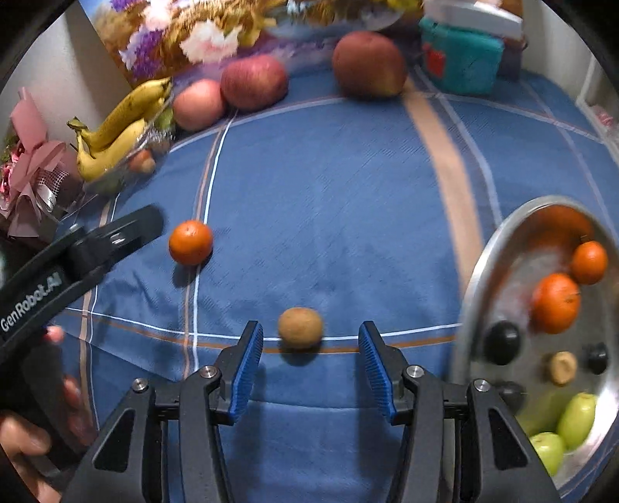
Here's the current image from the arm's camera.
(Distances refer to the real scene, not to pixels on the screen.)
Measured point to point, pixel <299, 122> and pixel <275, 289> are 16.3 cm apart.
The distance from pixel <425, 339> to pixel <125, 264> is 29.5 cm.
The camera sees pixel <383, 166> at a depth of 16.4 cm.
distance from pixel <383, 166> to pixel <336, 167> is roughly 3.7 cm
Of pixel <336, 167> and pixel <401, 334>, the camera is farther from pixel <336, 167>.
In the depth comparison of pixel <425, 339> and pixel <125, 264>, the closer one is pixel <425, 339>.
